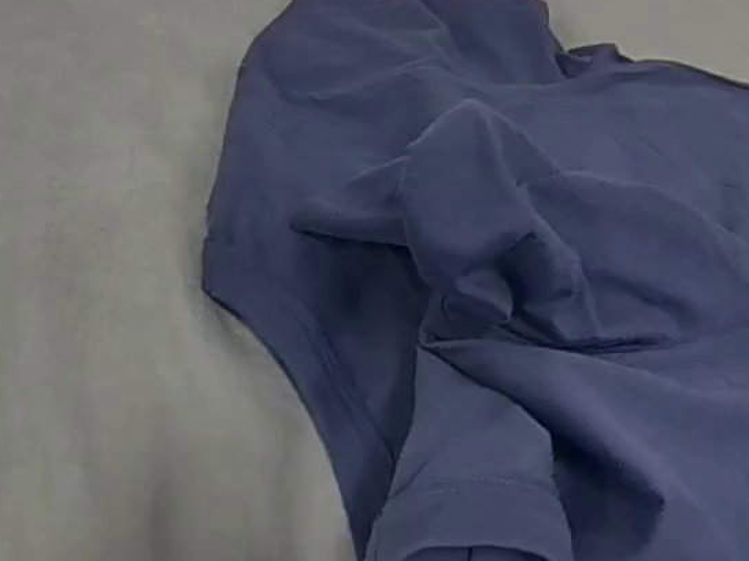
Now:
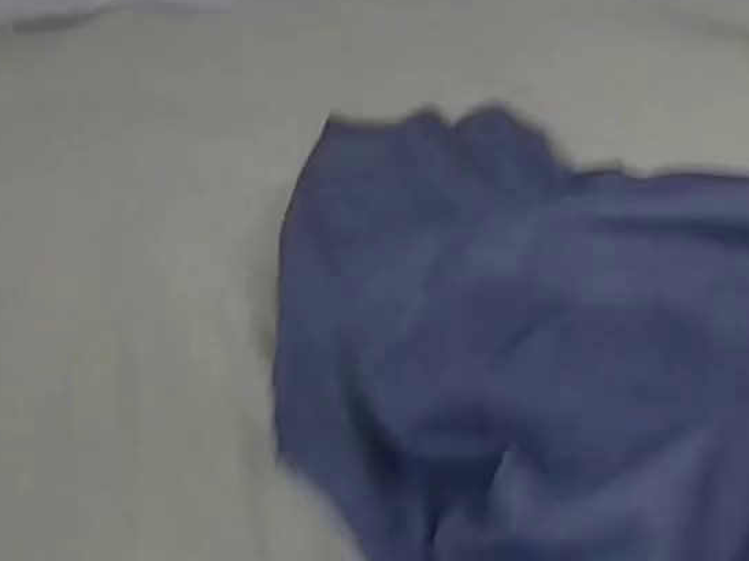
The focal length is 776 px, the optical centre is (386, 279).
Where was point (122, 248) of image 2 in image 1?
[34, 111]
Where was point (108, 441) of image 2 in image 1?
out of view
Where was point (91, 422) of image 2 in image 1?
out of view
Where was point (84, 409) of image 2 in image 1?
out of view
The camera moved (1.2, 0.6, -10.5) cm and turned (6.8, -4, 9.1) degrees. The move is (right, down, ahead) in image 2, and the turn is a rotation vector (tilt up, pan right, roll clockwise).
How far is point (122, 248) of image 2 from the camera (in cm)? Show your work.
Same point in image 1: (34, 111)
Lens distortion: too large to triangulate
Estimated depth ≈ 47.6 cm
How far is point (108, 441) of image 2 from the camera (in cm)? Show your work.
Same point in image 1: out of view, so can't triangulate
Estimated depth ≈ 33.9 cm
